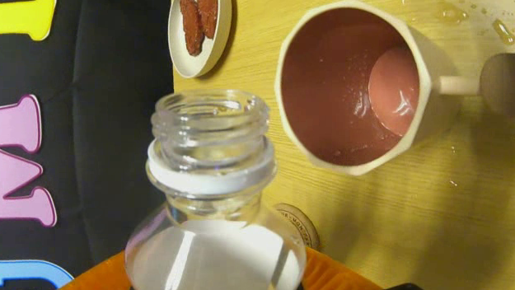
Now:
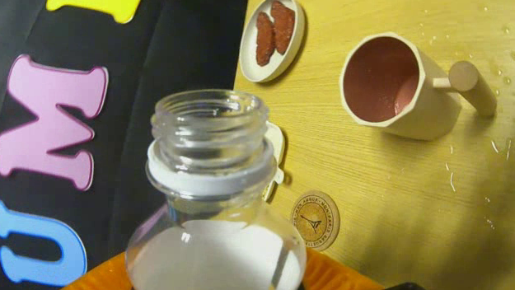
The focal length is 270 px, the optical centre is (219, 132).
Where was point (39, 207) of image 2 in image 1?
[19, 252]
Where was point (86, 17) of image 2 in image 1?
[2, 44]
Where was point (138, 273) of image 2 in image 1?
on the gripper
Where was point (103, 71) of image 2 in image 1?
[32, 99]
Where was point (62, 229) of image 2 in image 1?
[48, 267]
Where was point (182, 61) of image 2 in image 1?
[111, 66]
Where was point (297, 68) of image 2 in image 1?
[233, 54]
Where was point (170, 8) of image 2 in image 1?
[90, 11]
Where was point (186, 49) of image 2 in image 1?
[113, 52]
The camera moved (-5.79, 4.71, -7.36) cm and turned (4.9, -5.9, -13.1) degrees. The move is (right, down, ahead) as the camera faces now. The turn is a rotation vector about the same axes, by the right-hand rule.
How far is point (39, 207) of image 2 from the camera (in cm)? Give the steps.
Match in image 1: (19, 252)
Lens distortion: too large to triangulate
Estimated depth ≈ 60.7 cm
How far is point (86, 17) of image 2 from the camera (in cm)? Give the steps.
Match in image 1: (2, 44)
Lens distortion: too large to triangulate
Estimated depth ≈ 66.0 cm
